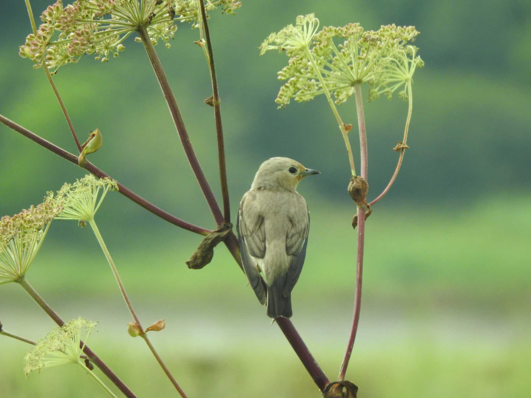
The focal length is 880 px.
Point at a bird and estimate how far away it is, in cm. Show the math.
Position in the image: (274, 232)
Edges: (271, 316), (279, 157)
Apparent span = √((279 − 271)² + (316 − 157)²) = 159 px
True span ≈ 15.7 cm
Distance from the camera = focal length × true span / apparent span = 880 × 15.7 / 159 = 86.9 cm
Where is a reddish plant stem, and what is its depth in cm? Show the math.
Position in the image: (359, 241)
Edges: (344, 379), (359, 84)
Apparent span = √((359 − 344)² + (379 − 84)²) = 295 px
True span ≈ 24.0 cm
Distance from the camera = focal length × true span / apparent span = 880 × 24.0 / 295 = 71.6 cm
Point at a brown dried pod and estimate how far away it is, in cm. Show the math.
Position in the image: (208, 248)
Edges: (190, 267), (229, 223)
Apparent span = √((229 − 190)² + (267 − 223)²) = 59 px
True span ≈ 4.8 cm
Distance from the camera = focal length × true span / apparent span = 880 × 4.8 / 59 = 71.6 cm
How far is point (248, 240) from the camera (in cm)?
85.1
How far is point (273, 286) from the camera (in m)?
0.819
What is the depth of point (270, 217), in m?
0.865
